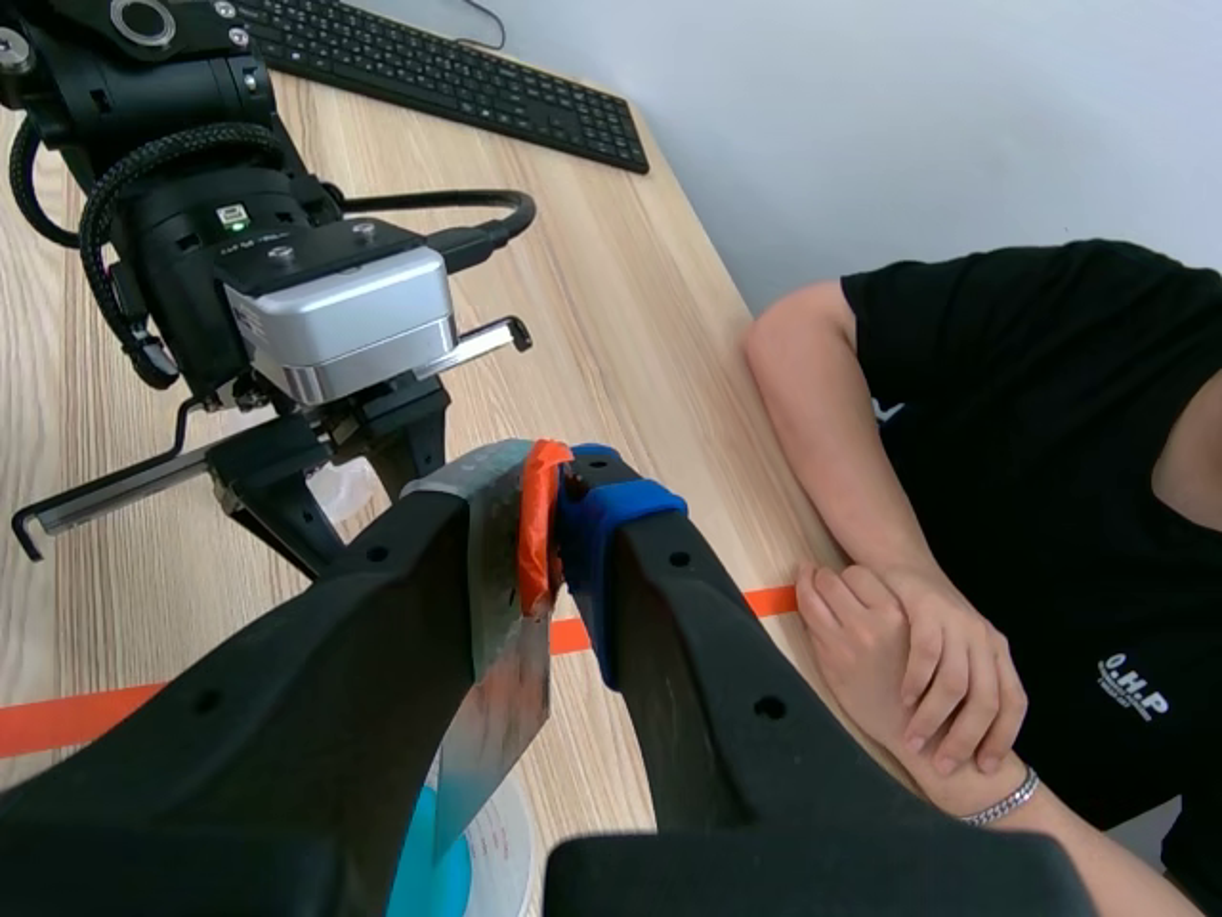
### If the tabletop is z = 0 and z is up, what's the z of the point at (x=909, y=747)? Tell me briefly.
Its height is 3.0 cm.

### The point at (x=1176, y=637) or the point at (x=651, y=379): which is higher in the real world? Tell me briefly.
It's the point at (x=1176, y=637).

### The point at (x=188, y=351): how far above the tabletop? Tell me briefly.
Its height is 18.0 cm.

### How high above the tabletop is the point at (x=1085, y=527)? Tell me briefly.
Its height is 12.7 cm.

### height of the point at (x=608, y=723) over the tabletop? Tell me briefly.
Its height is 0.0 cm.

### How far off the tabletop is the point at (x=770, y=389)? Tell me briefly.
Its height is 2.3 cm.

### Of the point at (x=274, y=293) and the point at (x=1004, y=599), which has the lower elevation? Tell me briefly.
The point at (x=1004, y=599) is lower.

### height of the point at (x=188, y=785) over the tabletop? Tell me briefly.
Its height is 31.1 cm.

